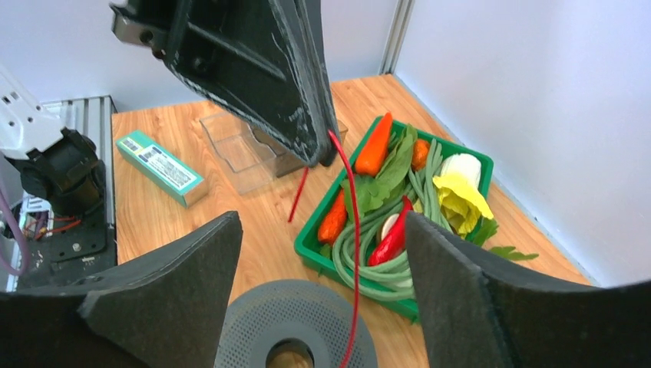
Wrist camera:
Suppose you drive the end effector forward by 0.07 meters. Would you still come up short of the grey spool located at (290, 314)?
no
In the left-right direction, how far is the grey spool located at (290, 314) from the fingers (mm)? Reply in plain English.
Laterally, the grey spool located at (290, 314) lies away from the gripper tips by 33 millimeters to the left.
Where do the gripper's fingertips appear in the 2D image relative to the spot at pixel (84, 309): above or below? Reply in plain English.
In the 2D image, the gripper's fingertips are above the spot at pixel (84, 309).
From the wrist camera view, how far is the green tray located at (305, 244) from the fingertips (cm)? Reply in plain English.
From the fingertips, the distance to the green tray located at (305, 244) comes to 34.8 centimeters.
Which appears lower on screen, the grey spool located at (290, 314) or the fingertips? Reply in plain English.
The grey spool located at (290, 314) is lower in the frame.
